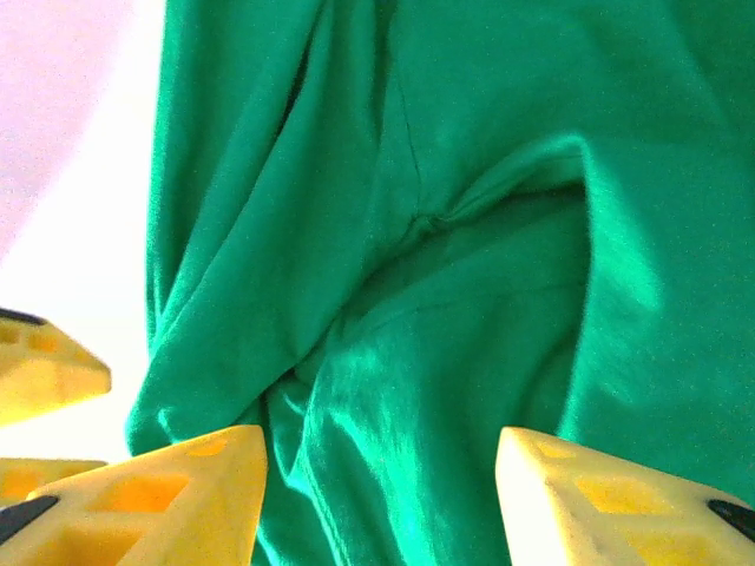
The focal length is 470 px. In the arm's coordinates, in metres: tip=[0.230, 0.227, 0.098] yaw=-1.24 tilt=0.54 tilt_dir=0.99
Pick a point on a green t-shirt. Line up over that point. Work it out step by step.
Green t-shirt: at (473, 159)
Going straight down, the gripper lands at: (454, 369)
Error right in the image ≈ 0.007 m
Error up in the image ≈ 0.070 m
Image right, in the arm's axes = (cos(yaw), sin(yaw)) = (cos(-1.24), sin(-1.24)) = (0.325, -0.946)
Image up, in the arm's axes = (-sin(yaw), cos(yaw)) = (0.946, 0.325)
Move = error right × image right + error up × image up = 0.007 × (0.325, -0.946) + 0.070 × (0.946, 0.325) = (0.068, 0.016) m
Goal = tip + move = (0.230, 0.227) + (0.068, 0.016) = (0.298, 0.243) m
Distance to move = √(0.068² + 0.016²) = 0.070 m
Lined up already (within 0.02 m)? 0.070 ≥ 0.02, so no
